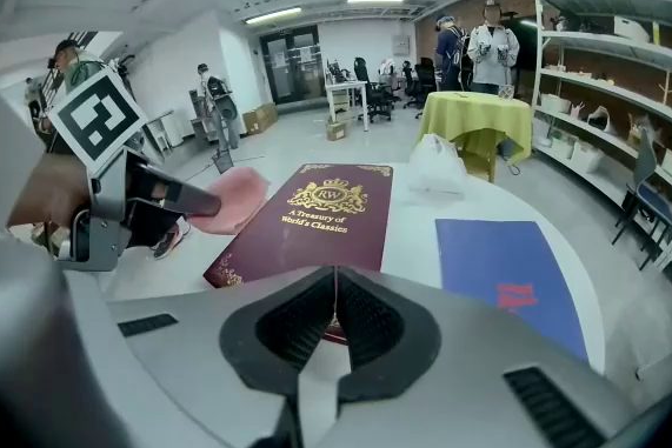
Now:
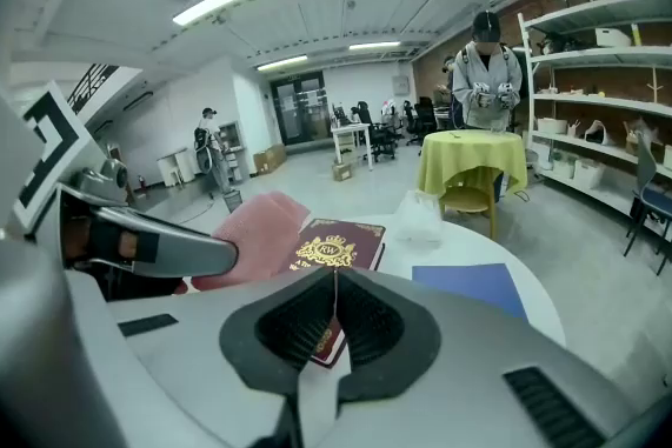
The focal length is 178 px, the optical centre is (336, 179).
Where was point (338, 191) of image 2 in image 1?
[332, 150]
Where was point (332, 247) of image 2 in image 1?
[333, 191]
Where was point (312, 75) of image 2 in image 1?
[306, 30]
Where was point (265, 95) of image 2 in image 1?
[254, 51]
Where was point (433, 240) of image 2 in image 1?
[452, 191]
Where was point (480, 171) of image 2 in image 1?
[484, 134]
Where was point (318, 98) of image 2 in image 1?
[311, 54]
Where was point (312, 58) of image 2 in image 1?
[306, 10]
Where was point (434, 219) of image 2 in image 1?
[455, 167]
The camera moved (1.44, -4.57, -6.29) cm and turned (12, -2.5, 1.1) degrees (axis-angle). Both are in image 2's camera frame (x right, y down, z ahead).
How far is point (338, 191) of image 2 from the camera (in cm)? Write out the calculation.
Same point in image 1: (332, 150)
Lens distortion: small
Corrected for the turn = (332, 150) rotated by (-12, 2.5, -1.1) degrees = (340, 188)
Parallax in y = 188 - 191 = -3 px, too small to triangulate
Depth ≈ 231.6 cm
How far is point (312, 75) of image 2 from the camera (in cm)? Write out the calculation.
Same point in image 1: (306, 30)
Lens distortion: too large to triangulate
Depth ≈ 480.0 cm
